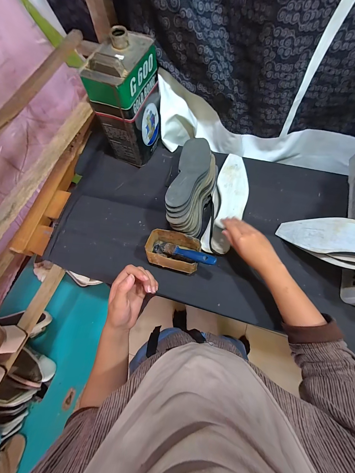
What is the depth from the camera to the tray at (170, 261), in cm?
47.3
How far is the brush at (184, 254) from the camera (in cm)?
45.3
